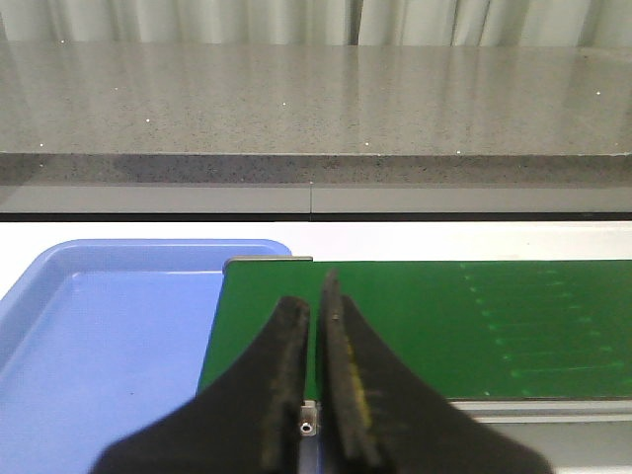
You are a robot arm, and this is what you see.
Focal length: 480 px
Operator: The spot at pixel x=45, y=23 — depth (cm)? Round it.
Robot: 108cm
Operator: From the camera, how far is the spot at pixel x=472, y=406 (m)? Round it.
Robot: 0.31m
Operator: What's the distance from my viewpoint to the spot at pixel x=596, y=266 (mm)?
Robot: 428mm
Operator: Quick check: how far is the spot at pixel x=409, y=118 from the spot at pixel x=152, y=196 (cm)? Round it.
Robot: 37cm
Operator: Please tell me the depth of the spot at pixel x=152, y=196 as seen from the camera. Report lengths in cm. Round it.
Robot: 61cm
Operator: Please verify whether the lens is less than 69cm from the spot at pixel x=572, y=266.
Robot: yes
